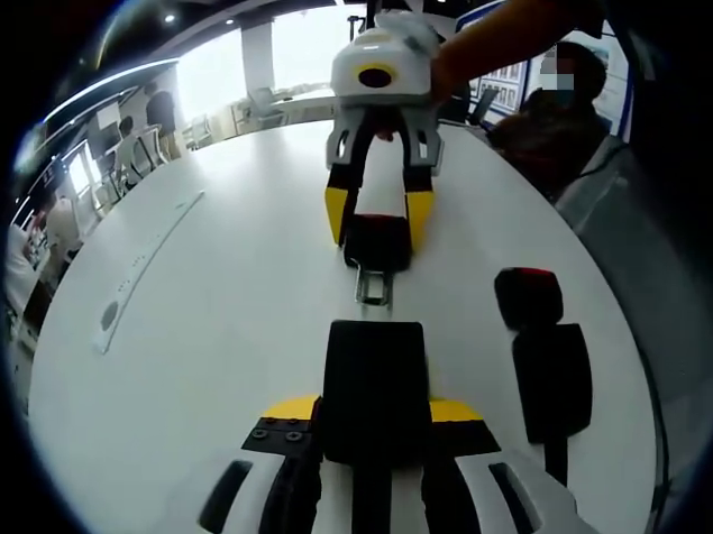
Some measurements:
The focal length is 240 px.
Q: Along the viewing direction, how far away is pixel [337, 202]? Answer in mm. Leave out the unit.
A: 188
Q: So how far away from us is pixel [399, 488] in this picture? Answer in mm. Leave out the unit.
A: 81
Q: Of pixel [339, 101] and pixel [496, 390], which one is farther from the camera?
A: pixel [339, 101]
